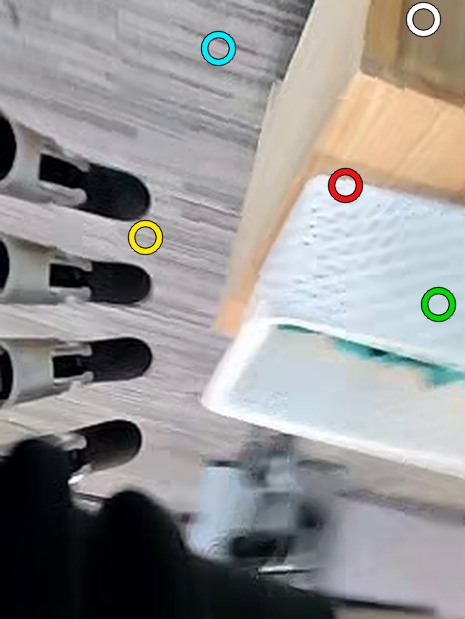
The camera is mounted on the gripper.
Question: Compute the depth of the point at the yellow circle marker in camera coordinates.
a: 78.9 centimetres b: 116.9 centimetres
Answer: b

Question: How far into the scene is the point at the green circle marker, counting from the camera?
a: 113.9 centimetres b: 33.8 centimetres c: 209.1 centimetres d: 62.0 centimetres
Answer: b

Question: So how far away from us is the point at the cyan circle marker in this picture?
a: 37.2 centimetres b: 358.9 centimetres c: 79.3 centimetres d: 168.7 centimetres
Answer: c

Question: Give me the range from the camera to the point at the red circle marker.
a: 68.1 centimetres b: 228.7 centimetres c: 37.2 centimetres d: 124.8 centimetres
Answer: c

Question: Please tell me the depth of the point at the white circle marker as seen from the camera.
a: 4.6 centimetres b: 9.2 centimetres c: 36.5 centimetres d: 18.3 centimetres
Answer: c

